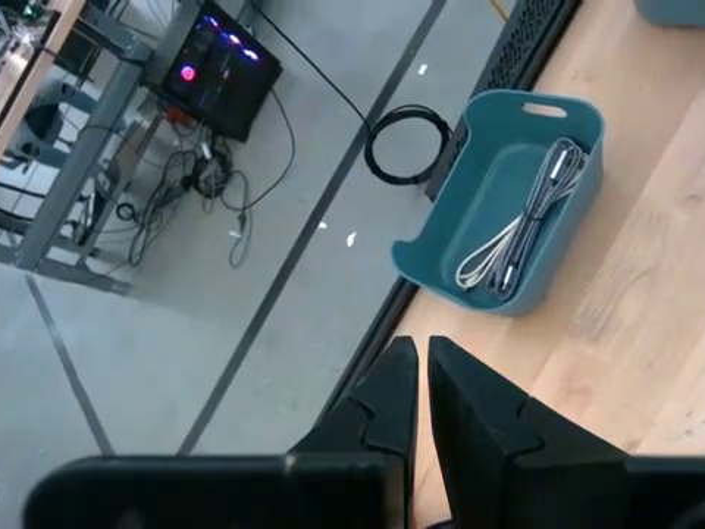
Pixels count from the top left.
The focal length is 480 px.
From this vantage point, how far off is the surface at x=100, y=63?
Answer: 2.39 meters
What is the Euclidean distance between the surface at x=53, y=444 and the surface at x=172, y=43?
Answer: 2.17 meters
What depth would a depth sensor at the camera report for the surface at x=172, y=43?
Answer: 2.18 meters
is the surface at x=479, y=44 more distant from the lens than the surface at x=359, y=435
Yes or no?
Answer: Yes
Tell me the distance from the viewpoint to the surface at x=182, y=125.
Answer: 2.60 meters
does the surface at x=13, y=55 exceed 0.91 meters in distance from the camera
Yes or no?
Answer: Yes
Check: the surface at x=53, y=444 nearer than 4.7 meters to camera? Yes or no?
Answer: Yes
